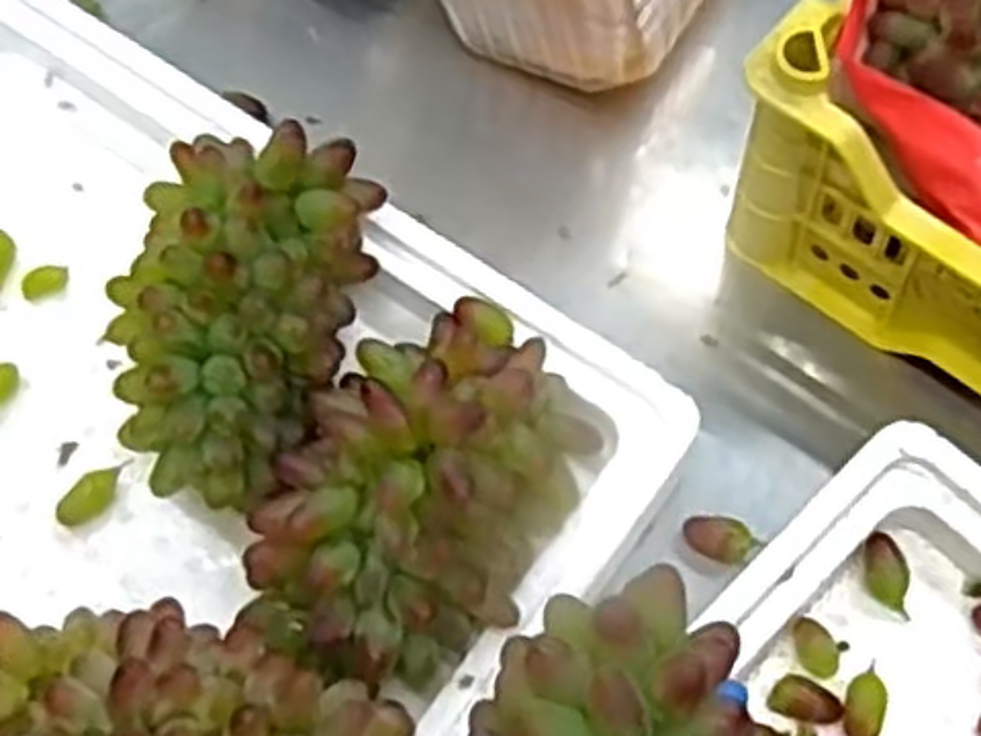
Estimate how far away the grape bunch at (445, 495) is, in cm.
50.9
